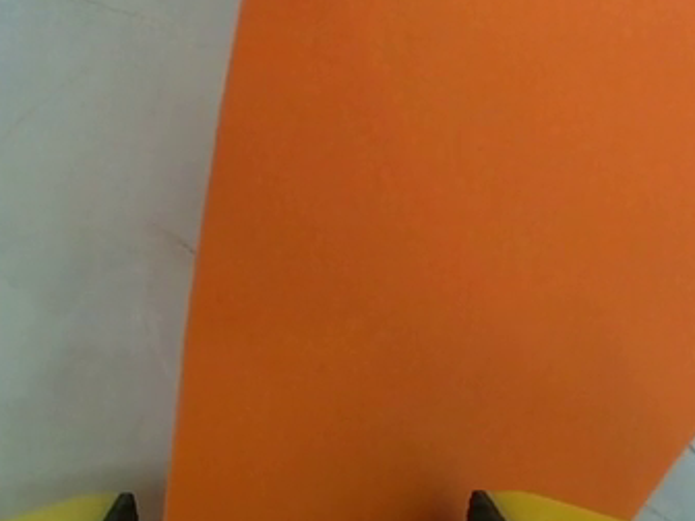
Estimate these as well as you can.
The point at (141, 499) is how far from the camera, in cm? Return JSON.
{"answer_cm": 9.9}

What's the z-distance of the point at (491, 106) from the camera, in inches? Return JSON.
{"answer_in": 4.2}

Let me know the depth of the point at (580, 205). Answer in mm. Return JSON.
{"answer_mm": 113}

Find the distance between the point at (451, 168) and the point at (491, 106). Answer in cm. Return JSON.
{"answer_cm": 1.0}

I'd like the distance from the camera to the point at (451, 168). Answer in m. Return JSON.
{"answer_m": 0.104}

